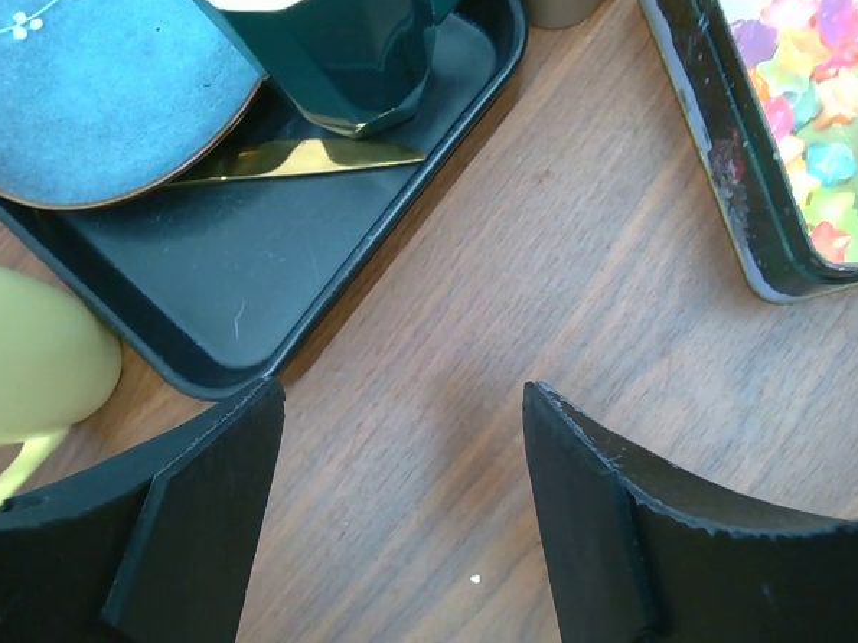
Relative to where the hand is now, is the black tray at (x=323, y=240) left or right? left
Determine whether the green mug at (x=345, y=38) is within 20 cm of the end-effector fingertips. yes
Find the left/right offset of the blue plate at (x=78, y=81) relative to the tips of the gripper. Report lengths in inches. My estimate is 7.4 in to the left.
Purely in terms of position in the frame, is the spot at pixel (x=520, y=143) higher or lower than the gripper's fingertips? The spot at pixel (x=520, y=143) is higher in the frame.
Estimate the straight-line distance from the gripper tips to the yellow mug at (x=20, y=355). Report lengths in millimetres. roughly 169 mm
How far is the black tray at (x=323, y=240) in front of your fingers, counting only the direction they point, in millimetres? Approximately 126 mm.
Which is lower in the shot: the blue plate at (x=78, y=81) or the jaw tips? The jaw tips are lower in the shot.
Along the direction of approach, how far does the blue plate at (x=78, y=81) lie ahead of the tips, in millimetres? 217 mm in the pointing direction.
